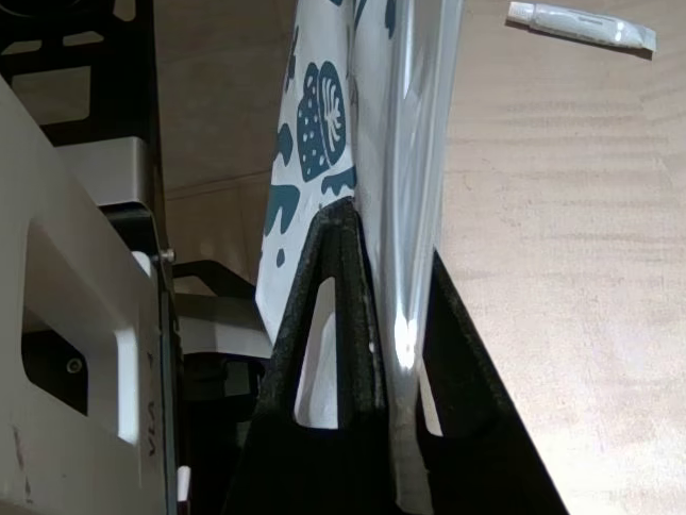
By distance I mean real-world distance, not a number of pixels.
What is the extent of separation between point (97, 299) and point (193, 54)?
1.111m

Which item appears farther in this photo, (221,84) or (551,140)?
(221,84)

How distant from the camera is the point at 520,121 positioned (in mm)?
339

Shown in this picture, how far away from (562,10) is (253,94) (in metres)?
0.987

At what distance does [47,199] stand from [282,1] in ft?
3.976

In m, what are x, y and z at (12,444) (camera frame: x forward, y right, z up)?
(0.208, -0.102, -0.058)

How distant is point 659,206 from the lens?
1.033 feet

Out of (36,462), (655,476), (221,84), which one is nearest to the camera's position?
(36,462)

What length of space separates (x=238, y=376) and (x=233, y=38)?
76.4cm

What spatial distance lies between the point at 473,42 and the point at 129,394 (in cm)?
26.0

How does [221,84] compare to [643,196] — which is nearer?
[643,196]

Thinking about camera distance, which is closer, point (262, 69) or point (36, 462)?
point (36, 462)

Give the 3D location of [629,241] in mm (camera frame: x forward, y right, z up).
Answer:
(309, 126, 8)

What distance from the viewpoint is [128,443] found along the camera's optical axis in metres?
0.349

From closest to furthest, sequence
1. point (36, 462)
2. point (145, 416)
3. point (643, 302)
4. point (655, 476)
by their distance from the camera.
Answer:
point (36, 462) → point (655, 476) → point (643, 302) → point (145, 416)

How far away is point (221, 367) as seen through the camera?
843mm

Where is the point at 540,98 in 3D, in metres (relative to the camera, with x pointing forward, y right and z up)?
(0.343, 0.098, 0.079)

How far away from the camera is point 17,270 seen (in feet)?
0.741

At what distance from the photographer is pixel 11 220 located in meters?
0.227

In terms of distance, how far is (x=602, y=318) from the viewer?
296 mm

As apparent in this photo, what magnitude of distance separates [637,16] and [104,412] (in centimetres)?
35.2

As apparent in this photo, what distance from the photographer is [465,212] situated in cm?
32.2

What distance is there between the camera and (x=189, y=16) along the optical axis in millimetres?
1378
